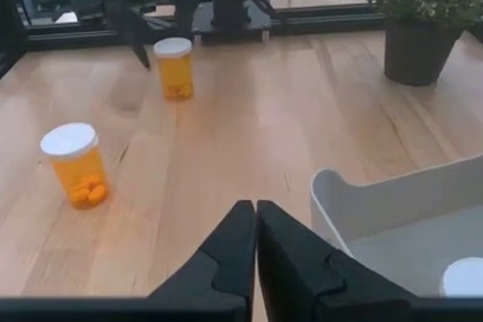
**A shout from the camera bounces off each object. Which of the pill bottle at (71, 141) or the white cap at (478, 277) sends its echo back slower? Return JSON.**
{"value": "the pill bottle"}

**To shrink the gap between the white cap at (478, 277) and the pill bottle at (71, 141), which way in the picture should the white cap at (478, 277) be slid, right or left? Return JSON.**
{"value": "left"}

**If you ran np.flipud on the photo, which side would the tray at (476, 206) appear on, right or left? Return JSON.**
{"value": "right"}

